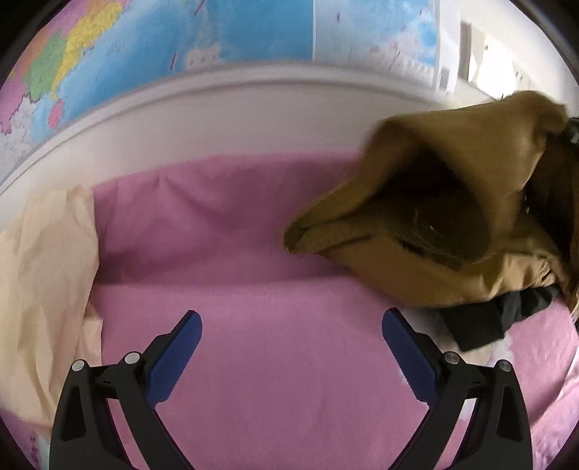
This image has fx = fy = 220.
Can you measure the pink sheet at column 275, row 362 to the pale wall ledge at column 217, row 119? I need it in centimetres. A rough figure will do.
roughly 27 centimetres
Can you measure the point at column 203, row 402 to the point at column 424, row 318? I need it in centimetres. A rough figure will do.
roughly 18 centimetres
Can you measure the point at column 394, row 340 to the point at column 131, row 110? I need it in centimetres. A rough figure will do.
roughly 37 centimetres
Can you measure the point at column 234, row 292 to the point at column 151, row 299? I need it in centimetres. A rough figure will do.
roughly 8 centimetres
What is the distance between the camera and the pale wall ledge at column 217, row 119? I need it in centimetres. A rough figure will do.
Maybe 24 centimetres.
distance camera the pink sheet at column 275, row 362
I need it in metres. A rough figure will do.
0.14 metres.
